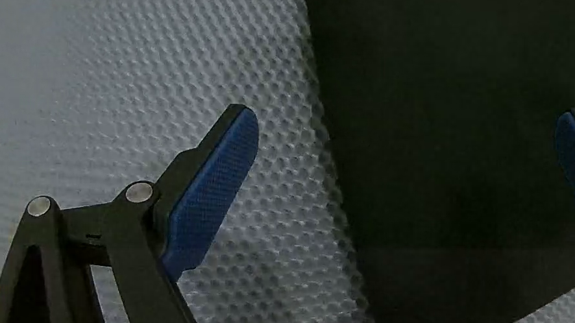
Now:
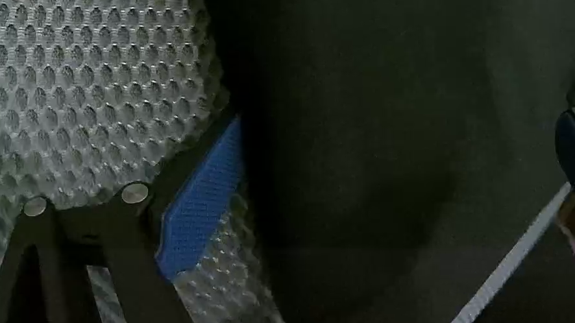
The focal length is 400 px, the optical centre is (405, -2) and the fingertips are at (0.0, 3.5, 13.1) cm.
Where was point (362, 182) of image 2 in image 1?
[431, 193]
